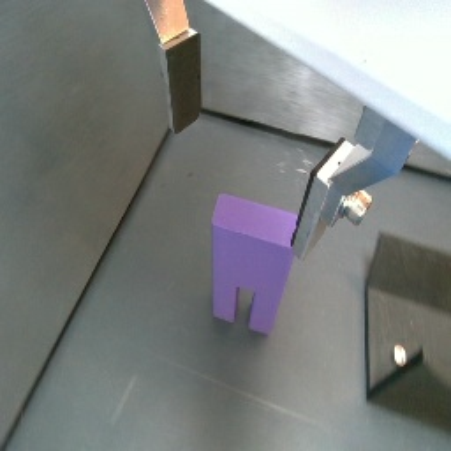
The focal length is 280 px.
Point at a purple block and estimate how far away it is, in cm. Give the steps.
Position in the image: (252, 251)
Edge pixels: (214, 256), (287, 274)
Span in pixels = √((287 - 214)² + (274 - 256)²) = 75 px
Actual span ≈ 4.9 cm
Depth = focal length × actual span / span in pixels = 280 × 4.9 / 75 = 18.3 cm
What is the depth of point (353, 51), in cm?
6.7
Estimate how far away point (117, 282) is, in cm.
26.0
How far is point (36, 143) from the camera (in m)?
0.235
